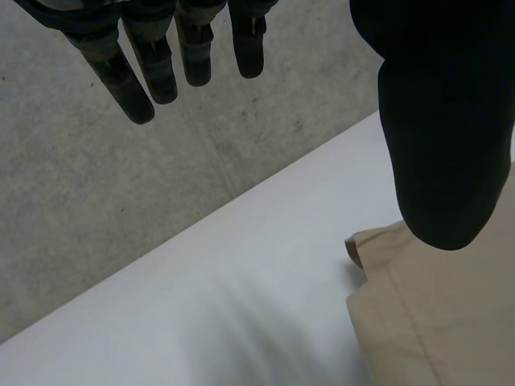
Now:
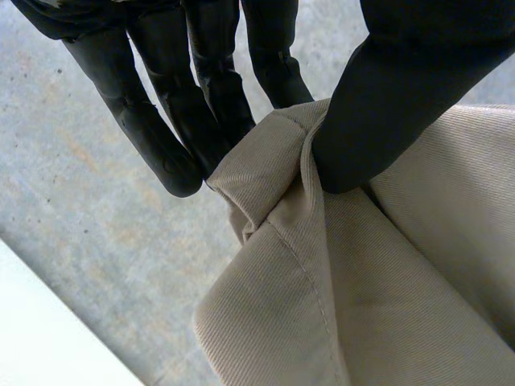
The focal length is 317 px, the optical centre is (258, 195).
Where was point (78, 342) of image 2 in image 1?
out of view
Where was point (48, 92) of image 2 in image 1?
out of view
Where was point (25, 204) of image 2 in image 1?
out of view
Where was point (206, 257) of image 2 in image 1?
[15, 156]
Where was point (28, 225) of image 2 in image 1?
out of view
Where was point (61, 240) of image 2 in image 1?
out of view
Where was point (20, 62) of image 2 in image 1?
out of view
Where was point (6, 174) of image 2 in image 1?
out of view
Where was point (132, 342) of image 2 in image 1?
out of view
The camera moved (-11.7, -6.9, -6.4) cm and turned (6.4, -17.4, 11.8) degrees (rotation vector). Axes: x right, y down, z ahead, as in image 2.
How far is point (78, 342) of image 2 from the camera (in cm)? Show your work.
Same point in image 1: out of view, so can't triangulate
Depth ≈ 60.7 cm
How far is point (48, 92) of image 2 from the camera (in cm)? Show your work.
Same point in image 1: out of view, so can't triangulate
Depth ≈ 63.5 cm
